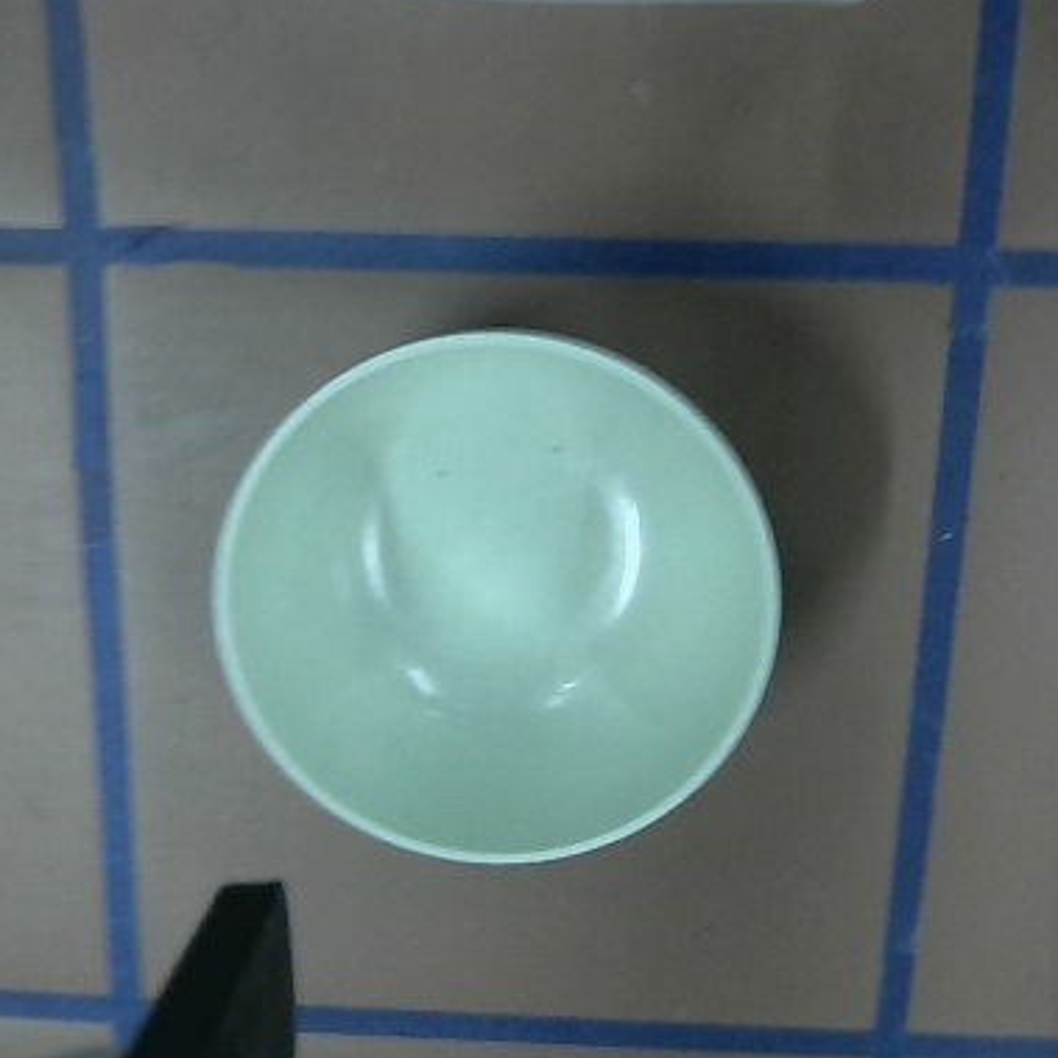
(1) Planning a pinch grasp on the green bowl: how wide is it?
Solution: 5.3 in.
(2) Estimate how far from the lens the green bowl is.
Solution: 14.0 in.
